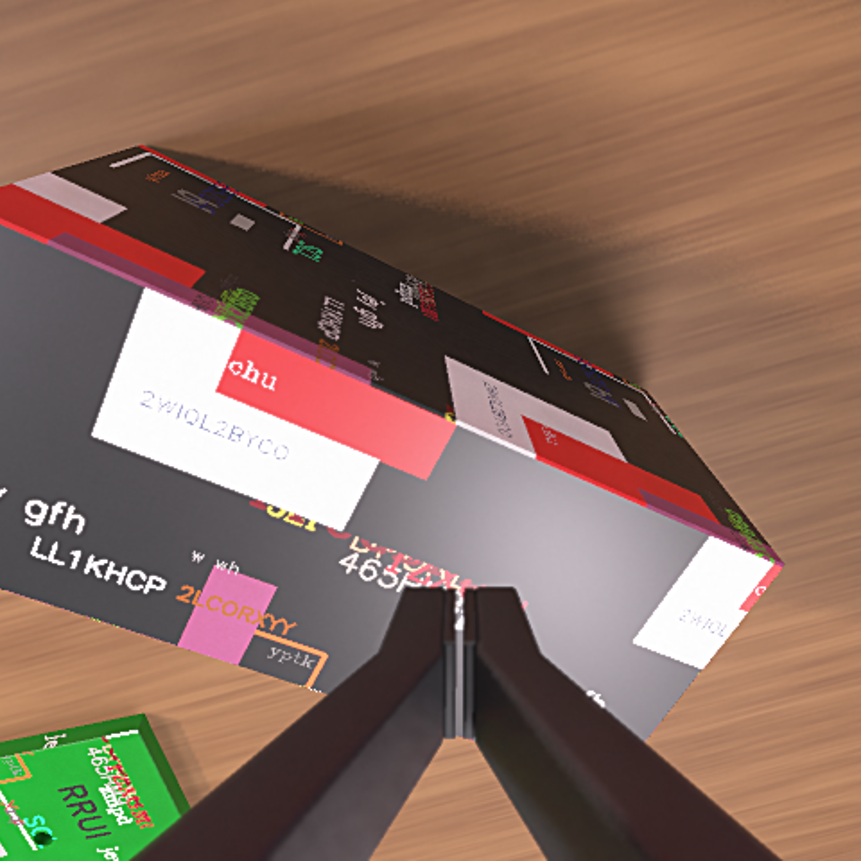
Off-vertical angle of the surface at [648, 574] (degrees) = 90
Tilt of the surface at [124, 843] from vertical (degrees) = 90
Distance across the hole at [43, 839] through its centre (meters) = 0.009
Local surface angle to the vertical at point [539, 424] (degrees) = 0
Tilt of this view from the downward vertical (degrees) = 25
